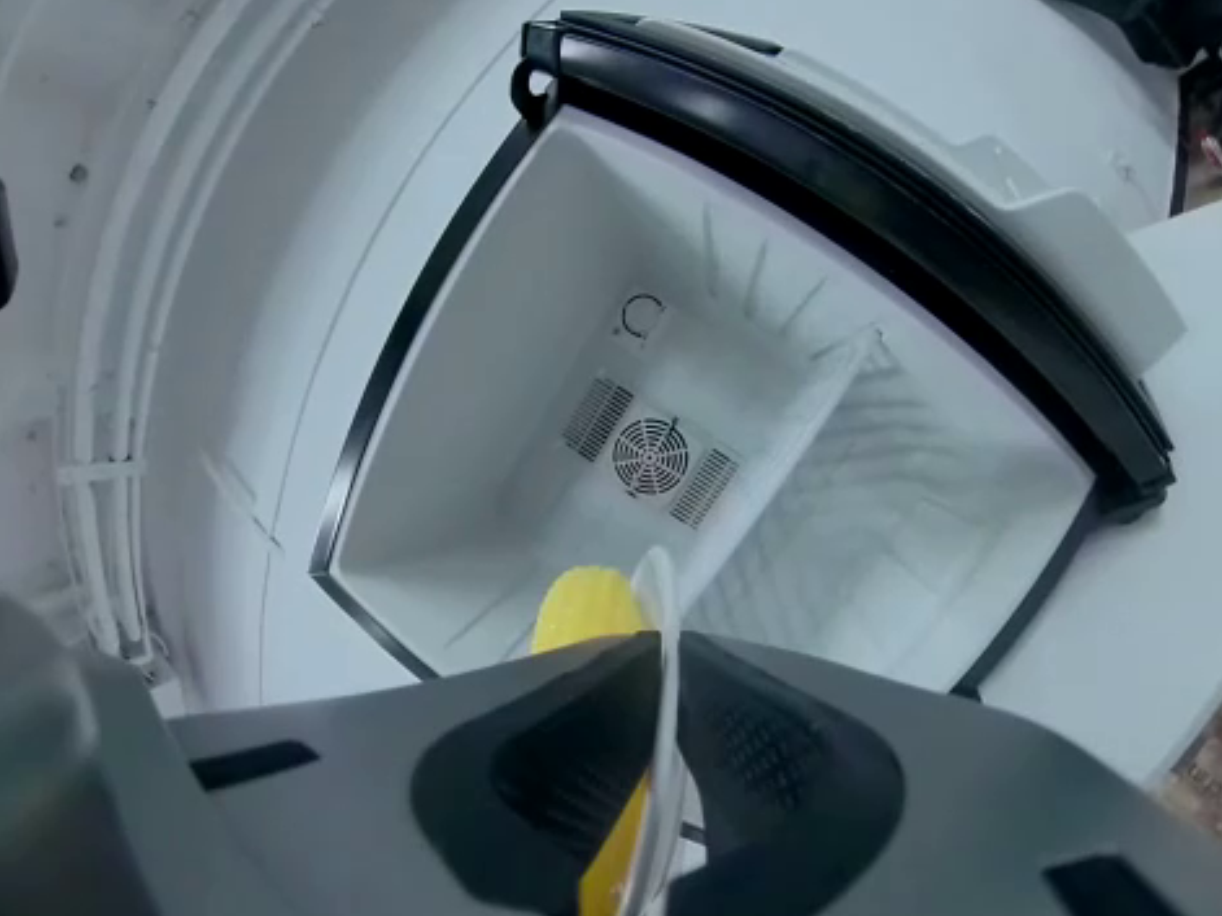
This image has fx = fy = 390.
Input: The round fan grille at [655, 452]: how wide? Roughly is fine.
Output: 3in.
